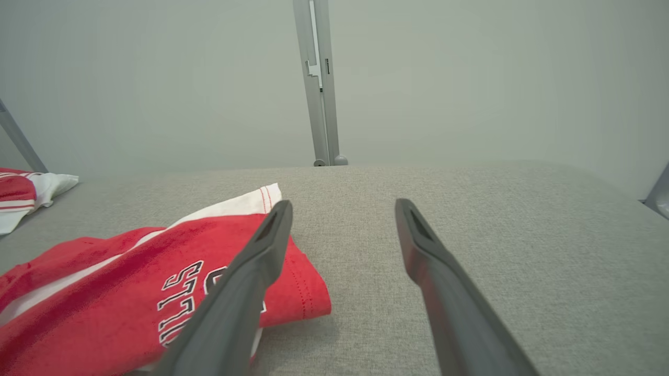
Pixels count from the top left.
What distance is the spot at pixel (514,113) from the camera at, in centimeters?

approx. 57.5 centimeters

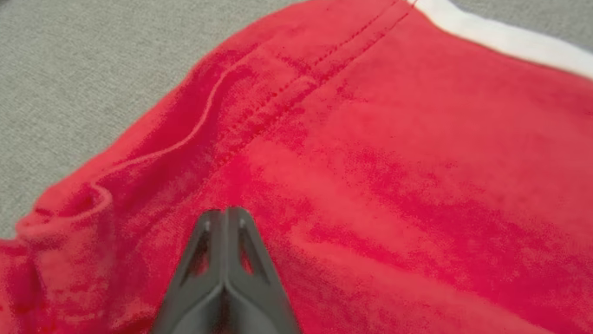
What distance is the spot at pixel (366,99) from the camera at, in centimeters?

approx. 17.0 centimeters

